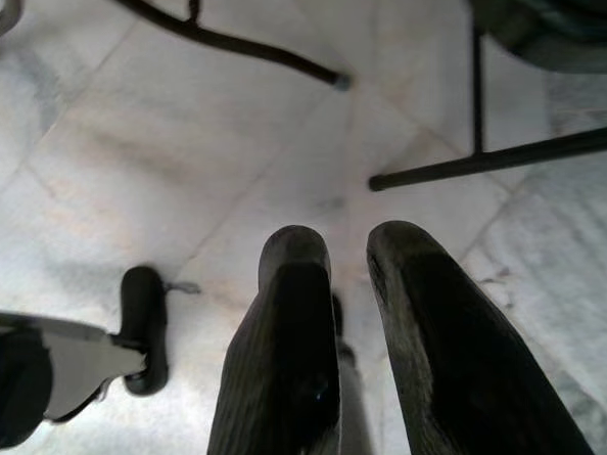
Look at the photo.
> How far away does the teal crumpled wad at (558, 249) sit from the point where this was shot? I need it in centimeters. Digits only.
Not in the image.
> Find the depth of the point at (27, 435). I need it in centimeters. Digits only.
32.2
